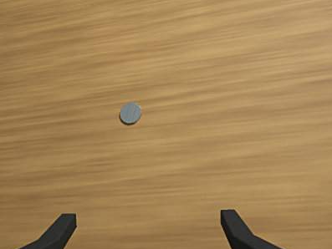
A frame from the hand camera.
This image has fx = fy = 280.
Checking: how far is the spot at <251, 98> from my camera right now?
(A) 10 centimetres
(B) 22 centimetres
B

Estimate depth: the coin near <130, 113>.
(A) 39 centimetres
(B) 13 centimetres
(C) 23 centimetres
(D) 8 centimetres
C

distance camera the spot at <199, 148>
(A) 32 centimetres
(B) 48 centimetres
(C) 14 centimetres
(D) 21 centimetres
D

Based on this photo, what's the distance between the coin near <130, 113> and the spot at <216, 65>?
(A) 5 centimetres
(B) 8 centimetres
B

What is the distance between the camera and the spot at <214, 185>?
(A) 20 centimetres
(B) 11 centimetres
A

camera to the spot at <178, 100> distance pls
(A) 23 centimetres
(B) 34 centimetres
A

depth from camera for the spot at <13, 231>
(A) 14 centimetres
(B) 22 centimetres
B

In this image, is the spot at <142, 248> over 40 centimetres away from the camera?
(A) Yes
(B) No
B

